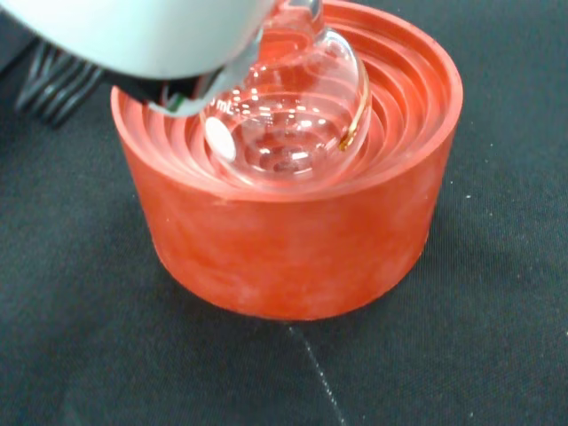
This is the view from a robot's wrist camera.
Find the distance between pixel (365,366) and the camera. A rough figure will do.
about 14 centimeters

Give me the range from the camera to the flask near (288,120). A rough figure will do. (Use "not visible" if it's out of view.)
about 14 centimeters

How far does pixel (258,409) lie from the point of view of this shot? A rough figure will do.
about 14 centimeters

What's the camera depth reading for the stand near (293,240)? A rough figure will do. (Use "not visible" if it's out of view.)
about 13 centimeters

